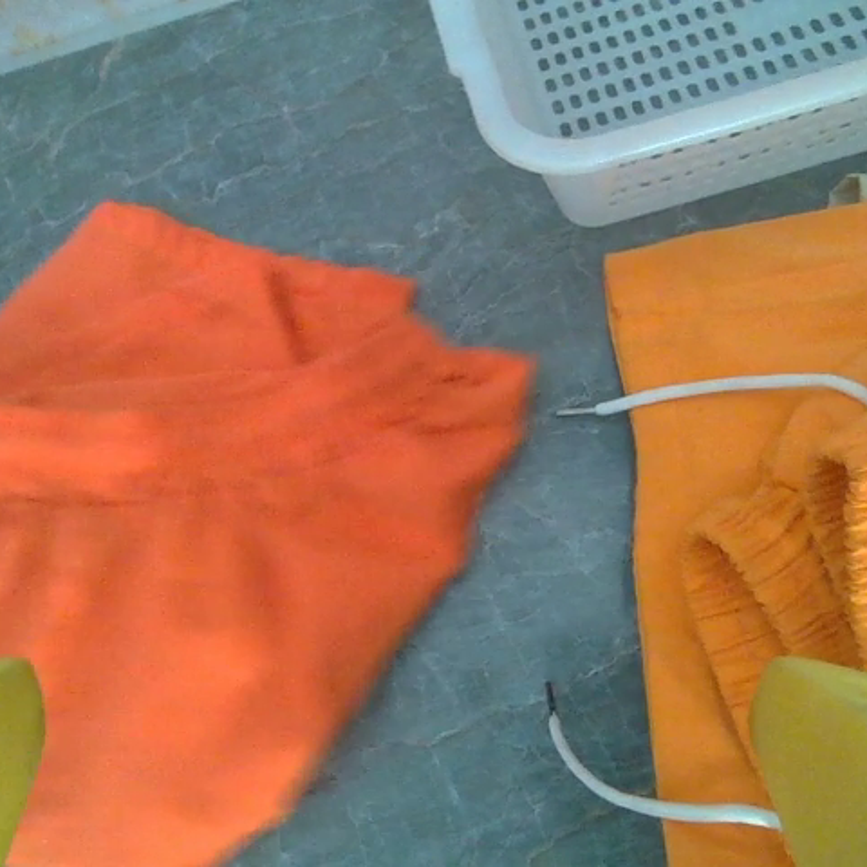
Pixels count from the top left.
1. If the image were rotated by two quarter turns, would the white drawstring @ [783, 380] sit on the left or right?
Left
2. Would a person facing the camera need to reach to their left to get the basket @ [634, 109]?
Yes
3. If I widen the canvas only on the side where the white drawstring lies relative to the gripper, do I extend the left or right edge?
Right
4. Dragging the orange shorts @ [190, 483] to the left in the image: toward the centre or away from the centre?
Away from the centre
